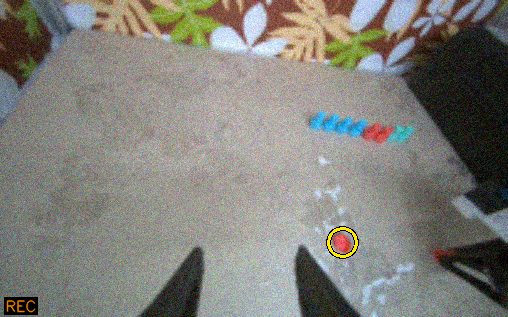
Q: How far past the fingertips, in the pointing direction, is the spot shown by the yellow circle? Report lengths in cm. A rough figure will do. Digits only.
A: 14
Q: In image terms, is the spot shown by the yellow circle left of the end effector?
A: No
